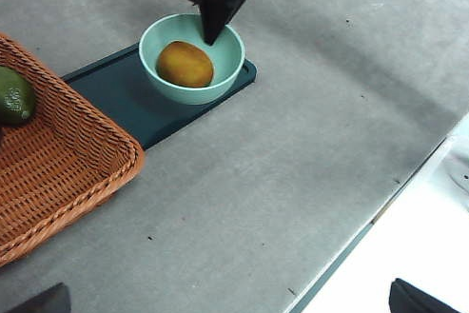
So which is further, the tray seen at (125, 98) or the basket seen at (6, 146)? Answer in a sentence.
The tray is farther.
how wide the brownish-orange fruit seen at (185, 64) is? Tell me briefly.
Something like 7.3 cm.
In this picture, how far from the camera is the brownish-orange fruit seen at (185, 64)? Tell me briefly.
54.8 cm.
